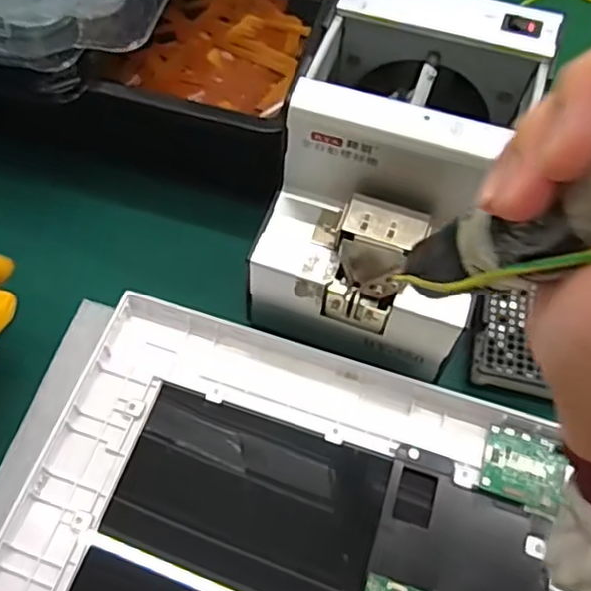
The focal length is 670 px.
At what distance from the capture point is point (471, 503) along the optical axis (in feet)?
1.23

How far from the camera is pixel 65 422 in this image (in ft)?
1.25

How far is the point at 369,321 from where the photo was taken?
1.260 feet

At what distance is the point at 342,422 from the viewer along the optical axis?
0.40 metres

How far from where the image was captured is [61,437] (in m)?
0.38

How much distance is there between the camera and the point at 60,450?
38.2 centimetres

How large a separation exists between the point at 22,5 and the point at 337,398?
29.8 cm

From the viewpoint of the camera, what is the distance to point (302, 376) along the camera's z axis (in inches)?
16.24

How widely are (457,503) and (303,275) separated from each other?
152mm

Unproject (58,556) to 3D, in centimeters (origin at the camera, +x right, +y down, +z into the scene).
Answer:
(-13.1, 14.4, 35.4)

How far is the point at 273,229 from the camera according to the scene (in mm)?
383

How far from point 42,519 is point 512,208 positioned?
30.7cm

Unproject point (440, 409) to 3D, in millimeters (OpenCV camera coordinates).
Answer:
(85, 69, 408)

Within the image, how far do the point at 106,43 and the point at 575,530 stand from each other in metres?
0.33

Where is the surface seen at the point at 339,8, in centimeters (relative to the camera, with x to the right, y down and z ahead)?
(2.3, -16.3, 38.4)

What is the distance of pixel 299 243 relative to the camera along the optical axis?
1.245 ft

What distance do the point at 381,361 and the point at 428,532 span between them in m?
0.10
